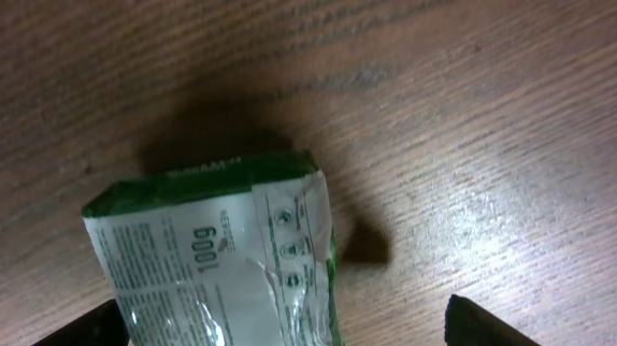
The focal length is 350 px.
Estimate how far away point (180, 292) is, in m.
0.078
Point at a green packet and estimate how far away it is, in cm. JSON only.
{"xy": [211, 231], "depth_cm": 7.4}
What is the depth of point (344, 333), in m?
0.123
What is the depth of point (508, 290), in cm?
11.9
